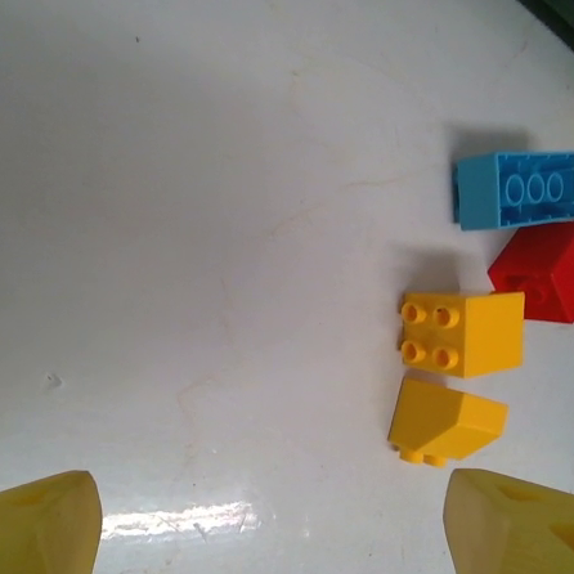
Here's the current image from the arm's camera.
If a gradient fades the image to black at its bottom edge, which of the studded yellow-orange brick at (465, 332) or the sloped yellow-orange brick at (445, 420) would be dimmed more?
The sloped yellow-orange brick.
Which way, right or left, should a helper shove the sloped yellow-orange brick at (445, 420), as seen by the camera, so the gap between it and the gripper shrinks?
Left.
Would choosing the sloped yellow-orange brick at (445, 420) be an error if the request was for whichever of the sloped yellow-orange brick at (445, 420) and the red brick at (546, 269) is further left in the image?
No.
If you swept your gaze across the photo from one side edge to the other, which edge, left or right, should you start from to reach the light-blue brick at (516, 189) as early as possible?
Right.
